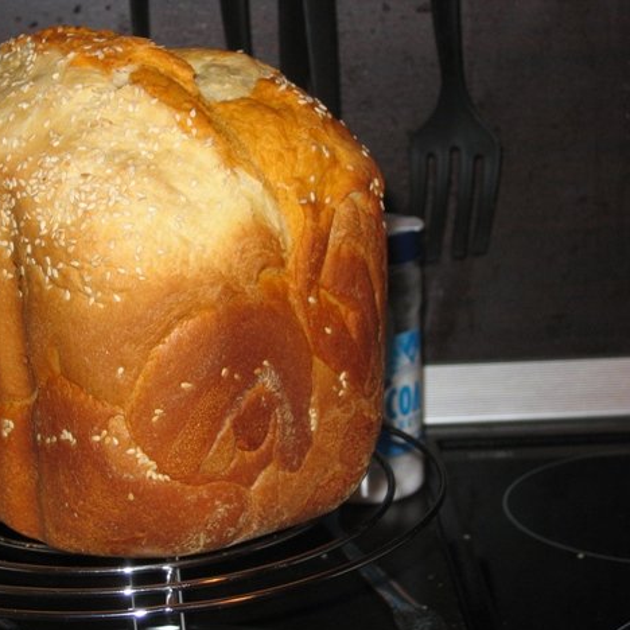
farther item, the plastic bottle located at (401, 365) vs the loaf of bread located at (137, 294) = plastic bottle
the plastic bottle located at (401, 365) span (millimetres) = 149
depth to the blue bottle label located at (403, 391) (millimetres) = 935
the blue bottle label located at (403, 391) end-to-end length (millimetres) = 67
